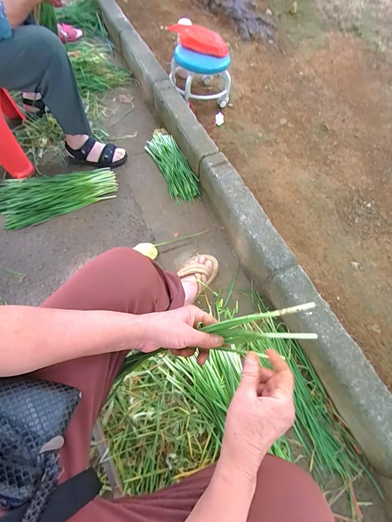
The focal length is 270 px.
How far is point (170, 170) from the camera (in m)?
1.062
